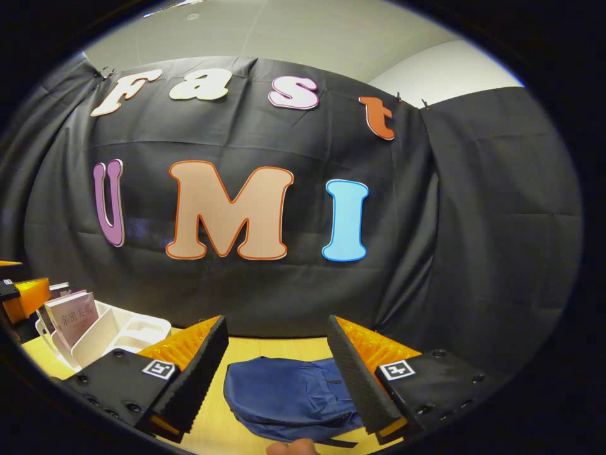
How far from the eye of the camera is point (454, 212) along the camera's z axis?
0.802 meters

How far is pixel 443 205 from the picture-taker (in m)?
0.862

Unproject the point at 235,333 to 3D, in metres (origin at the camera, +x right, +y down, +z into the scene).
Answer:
(-0.238, 0.445, 0.615)

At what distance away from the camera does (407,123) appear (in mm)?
866

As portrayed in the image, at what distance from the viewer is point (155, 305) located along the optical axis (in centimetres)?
51.7

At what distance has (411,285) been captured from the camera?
859 mm

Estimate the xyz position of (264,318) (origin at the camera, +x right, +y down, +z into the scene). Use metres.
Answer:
(-0.129, 0.364, 0.637)

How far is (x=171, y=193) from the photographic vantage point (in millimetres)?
499

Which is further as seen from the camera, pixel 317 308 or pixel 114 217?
pixel 317 308

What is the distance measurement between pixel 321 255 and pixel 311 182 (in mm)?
288

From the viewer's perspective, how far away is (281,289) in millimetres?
648

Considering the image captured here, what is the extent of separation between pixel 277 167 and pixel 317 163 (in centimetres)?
14.9

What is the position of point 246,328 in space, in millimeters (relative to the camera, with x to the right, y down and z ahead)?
(-196, 417, 624)

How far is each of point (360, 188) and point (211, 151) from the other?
0.552 meters

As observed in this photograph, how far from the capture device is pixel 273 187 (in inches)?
23.94

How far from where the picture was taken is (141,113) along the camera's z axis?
421 millimetres

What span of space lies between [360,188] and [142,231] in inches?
31.23

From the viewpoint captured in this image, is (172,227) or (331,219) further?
(331,219)

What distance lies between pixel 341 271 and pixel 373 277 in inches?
6.59

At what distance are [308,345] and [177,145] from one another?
91.2 centimetres

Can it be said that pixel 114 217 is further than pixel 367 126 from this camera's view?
No
